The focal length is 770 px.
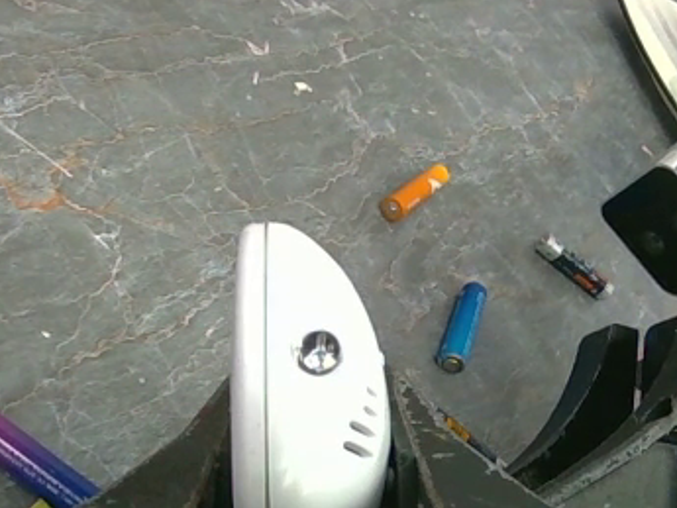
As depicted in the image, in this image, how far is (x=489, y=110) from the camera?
1.347 feet

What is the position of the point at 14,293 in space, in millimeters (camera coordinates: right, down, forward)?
(-90, 11, 212)

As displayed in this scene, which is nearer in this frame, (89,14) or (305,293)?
(305,293)

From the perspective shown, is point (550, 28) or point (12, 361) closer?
point (12, 361)

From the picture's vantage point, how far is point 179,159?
27.2 cm

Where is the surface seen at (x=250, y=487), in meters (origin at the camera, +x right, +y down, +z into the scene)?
(-0.010, 0.027, 0.087)

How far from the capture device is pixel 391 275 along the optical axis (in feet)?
0.982

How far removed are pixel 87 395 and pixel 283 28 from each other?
0.203 m

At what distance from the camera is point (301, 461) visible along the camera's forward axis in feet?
0.285

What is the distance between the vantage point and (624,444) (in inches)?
7.07

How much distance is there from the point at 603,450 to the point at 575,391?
2.21 inches

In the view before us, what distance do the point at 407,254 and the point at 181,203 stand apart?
0.097 m

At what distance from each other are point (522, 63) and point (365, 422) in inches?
16.10

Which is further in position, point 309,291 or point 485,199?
point 485,199

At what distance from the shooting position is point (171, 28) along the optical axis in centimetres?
30.7

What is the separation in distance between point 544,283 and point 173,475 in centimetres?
28.4

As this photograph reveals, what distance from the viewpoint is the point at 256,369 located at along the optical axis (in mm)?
89

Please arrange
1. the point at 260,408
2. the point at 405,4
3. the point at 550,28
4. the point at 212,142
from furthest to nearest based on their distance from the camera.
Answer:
the point at 550,28, the point at 405,4, the point at 212,142, the point at 260,408

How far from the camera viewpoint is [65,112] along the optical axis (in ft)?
0.838

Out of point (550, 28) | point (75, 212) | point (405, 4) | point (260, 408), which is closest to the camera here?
point (260, 408)

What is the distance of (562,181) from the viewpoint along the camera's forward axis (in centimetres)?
41.2

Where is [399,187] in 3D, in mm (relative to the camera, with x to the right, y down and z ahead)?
(26, -28, 333)

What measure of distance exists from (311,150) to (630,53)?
35.7 centimetres
